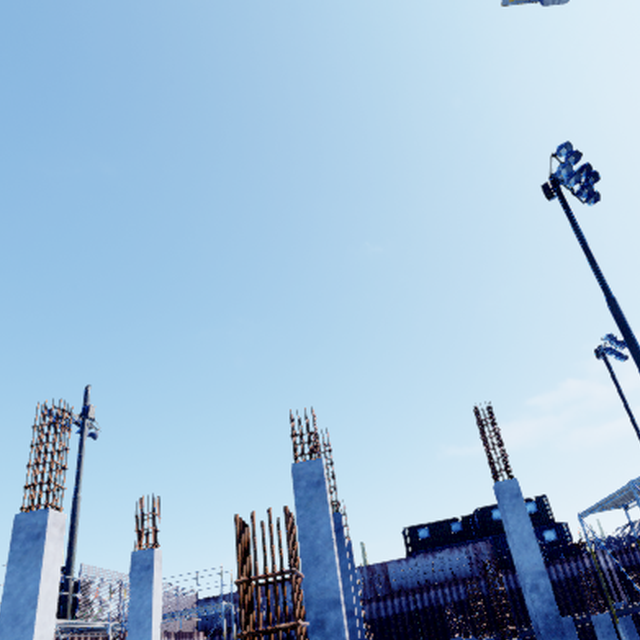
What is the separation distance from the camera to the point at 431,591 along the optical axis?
3424cm

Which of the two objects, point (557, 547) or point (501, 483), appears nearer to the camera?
point (501, 483)

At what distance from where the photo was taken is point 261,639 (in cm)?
422

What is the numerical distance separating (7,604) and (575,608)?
35515mm

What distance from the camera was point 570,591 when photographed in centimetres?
3314

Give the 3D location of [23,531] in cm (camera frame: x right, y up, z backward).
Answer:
(-516, -379, -994)

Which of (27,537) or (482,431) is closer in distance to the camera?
(27,537)

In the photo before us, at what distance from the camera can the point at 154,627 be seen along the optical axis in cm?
1346

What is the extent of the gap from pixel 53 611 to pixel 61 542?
115 cm

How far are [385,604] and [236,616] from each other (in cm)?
1082

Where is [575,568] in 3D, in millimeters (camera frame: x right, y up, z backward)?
(17847, -17253, -33735)

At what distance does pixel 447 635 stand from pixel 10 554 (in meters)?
31.5

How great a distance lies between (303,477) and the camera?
9.80 meters

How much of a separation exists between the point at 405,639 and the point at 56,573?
30.2m

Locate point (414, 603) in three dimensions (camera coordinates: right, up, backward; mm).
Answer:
(6642, -19149, -34141)

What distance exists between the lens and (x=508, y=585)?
33.9 meters

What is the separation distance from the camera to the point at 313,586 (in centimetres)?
879

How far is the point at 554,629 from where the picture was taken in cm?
1201

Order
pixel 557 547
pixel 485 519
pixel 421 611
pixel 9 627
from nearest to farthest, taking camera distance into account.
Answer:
pixel 9 627, pixel 421 611, pixel 557 547, pixel 485 519

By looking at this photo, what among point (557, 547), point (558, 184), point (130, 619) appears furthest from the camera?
point (557, 547)

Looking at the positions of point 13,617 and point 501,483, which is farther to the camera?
point 501,483

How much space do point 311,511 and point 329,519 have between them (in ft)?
1.19

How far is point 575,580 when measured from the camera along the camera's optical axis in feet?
109
